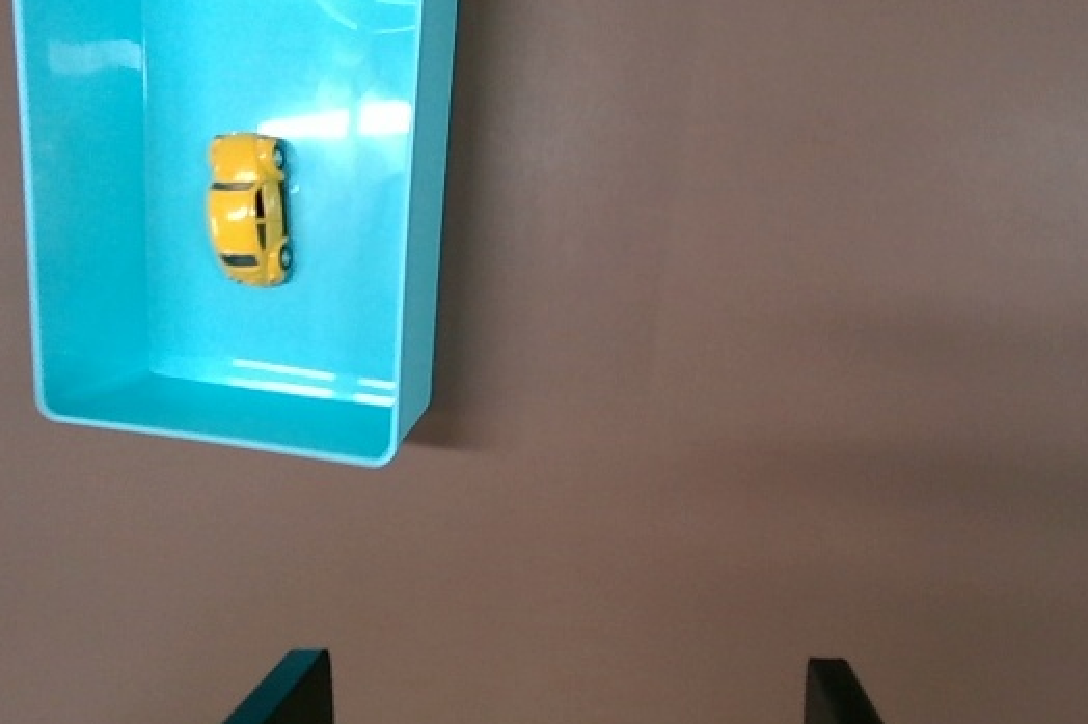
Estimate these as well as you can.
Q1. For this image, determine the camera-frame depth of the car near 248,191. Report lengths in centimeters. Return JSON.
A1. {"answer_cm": 54.7}

